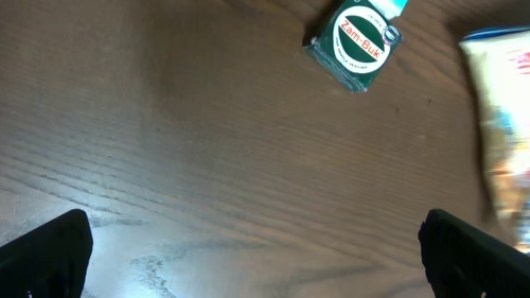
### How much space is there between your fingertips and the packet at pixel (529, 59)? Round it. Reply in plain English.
Straight-line range from the fingertips to the packet at pixel (529, 59): 13 inches.

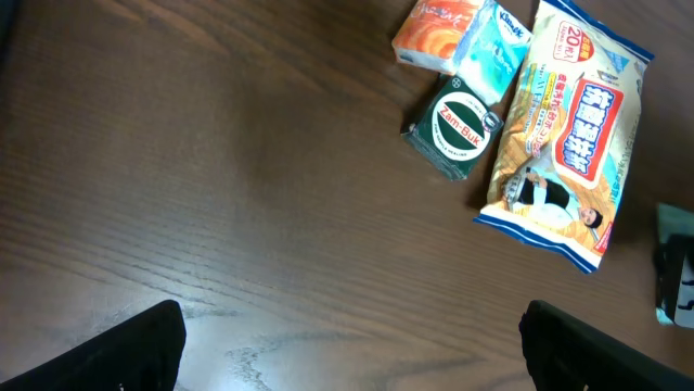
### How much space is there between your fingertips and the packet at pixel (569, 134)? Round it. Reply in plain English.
Straight-line range from the fingertips to the packet at pixel (569, 134): 12 inches.

